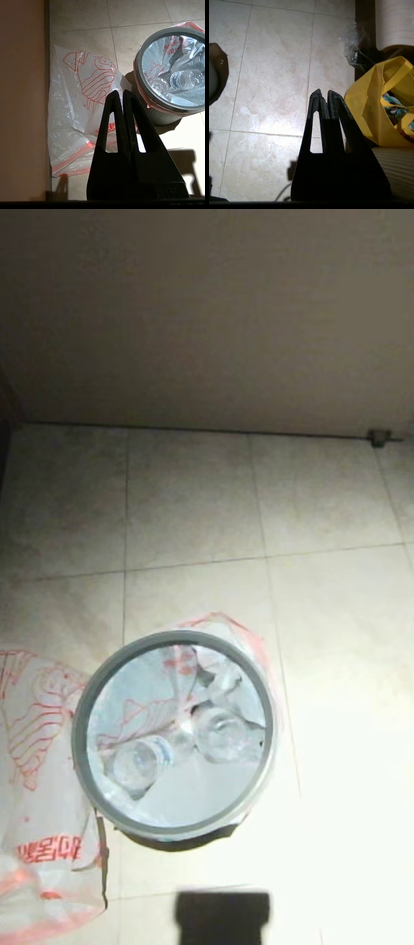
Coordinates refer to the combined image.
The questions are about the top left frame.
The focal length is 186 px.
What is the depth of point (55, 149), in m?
0.59
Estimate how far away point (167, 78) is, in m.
0.54
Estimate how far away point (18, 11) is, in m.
0.48
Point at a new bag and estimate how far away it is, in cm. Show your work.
Pixel: (76, 93)
Opposite edges: (86, 172), (91, 53)
Span in the image = sqrt((91 - 86)^2 + (172 - 53)^2) = 119 px
Actual span: about 41.4 cm
Depth = focal length * actual span / span in the image = 186 * 41.4 / 119 = 64.7 cm
